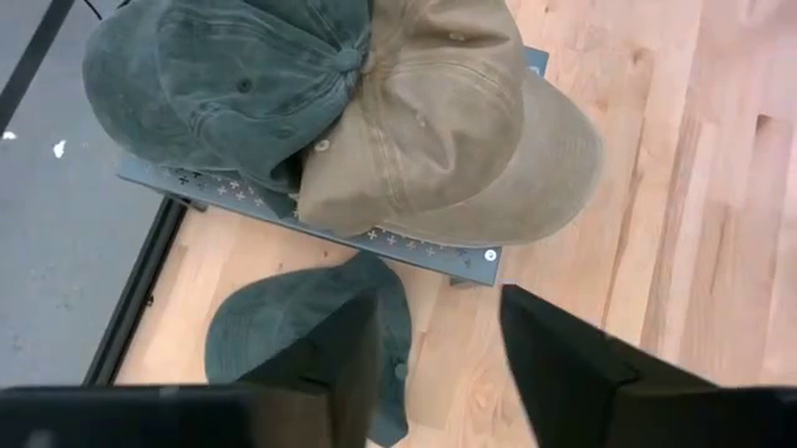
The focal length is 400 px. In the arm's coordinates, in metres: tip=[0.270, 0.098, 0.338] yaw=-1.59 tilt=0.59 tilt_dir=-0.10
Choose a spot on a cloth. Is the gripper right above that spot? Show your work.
Cloth: at (455, 162)
Going straight down, the gripper lands at: (397, 318)
Gap right in the picture ≈ 0.023 m
Gap up in the picture ≈ 0.076 m
Picture right, in the arm's axes = (cos(yaw), sin(yaw)) = (cos(-1.59), sin(-1.59)) = (-0.019, -1.000)
Picture up, in the arm's axes = (-sin(yaw), cos(yaw)) = (1.000, -0.019)
Move = gap right × picture right + gap up × picture up = 0.023 × (-0.019, -1.000) + 0.076 × (1.000, -0.019) = (0.076, -0.024) m
Target = tip + move = (0.270, 0.098) + (0.076, -0.024) = (0.346, 0.074) m
Length of the move = √(0.076² + (-0.024)²) = 0.080 m
Lined up (within 0.02 m)? 0.080 ≥ 0.02, so no
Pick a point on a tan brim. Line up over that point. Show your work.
Tan brim: at (532, 199)
Going straight down, the gripper lands at: (397, 318)
Gap right in the picture ≈ 0.086 m
Gap up in the picture ≈ 0.076 m
Picture right, in the arm's axes = (cos(yaw), sin(yaw)) = (cos(-1.59), sin(-1.59)) = (-0.019, -1.000)
Picture up, in the arm's axes = (-sin(yaw), cos(yaw)) = (1.000, -0.019)
Move = gap right × picture right + gap up × picture up = 0.086 × (-0.019, -1.000) + 0.076 × (1.000, -0.019) = (0.074, -0.087) m
Target = tip + move = (0.270, 0.098) + (0.074, -0.087) = (0.344, 0.011) m
Length of the move = √(0.074² + (-0.087)²) = 0.114 m
Lined up before the move (within 0.02 m)? 0.114 ≥ 0.02, so no
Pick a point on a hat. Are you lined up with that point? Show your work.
Hat: at (219, 76)
Going straight down, the gripper lands at: (397, 318)
Gap right in the picture ≈ -0.113 m
Gap up in the picture ≈ 0.135 m
Picture right, in the arm's axes = (cos(yaw), sin(yaw)) = (cos(-1.59), sin(-1.59)) = (-0.019, -1.000)
Picture up, in the arm's axes = (-sin(yaw), cos(yaw)) = (1.000, -0.019)
Move = gap right × picture right + gap up × picture up = -0.113 × (-0.019, -1.000) + 0.135 × (1.000, -0.019) = (0.137, 0.110) m
Target = tip + move = (0.270, 0.098) + (0.137, 0.110) = (0.407, 0.208) m
Length of the move = √(0.137² + 0.110²) = 0.176 m
Lined up (within 0.02 m)? 0.176 ≥ 0.02, so no
